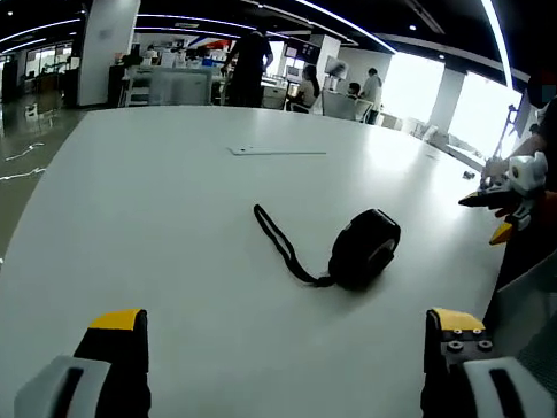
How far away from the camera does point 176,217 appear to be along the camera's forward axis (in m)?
0.31

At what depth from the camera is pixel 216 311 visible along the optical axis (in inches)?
8.28

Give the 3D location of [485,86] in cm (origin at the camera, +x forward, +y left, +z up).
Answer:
(330.1, -444.6, 268.3)

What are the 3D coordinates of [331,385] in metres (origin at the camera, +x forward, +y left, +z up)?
(0.162, -0.041, -0.150)

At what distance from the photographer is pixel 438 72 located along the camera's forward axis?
4138 mm

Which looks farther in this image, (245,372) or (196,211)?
(196,211)

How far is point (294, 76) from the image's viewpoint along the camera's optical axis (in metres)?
3.50

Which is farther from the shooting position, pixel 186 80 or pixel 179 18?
pixel 179 18

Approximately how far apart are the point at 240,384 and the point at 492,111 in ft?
19.55

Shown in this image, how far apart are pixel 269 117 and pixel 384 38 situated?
5.84 meters

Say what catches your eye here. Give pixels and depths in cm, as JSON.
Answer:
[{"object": "tape measure", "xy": [365, 245], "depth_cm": 24.4}]

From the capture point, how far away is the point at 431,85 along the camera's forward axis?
14.357 ft

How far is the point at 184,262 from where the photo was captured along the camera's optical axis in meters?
0.25

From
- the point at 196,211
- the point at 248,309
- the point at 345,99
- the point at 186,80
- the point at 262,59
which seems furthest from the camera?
the point at 262,59

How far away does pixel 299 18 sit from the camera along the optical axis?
16.249ft

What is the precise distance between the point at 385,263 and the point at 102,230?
14.55 inches

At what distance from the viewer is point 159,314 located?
191mm

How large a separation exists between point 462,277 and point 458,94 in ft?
19.15
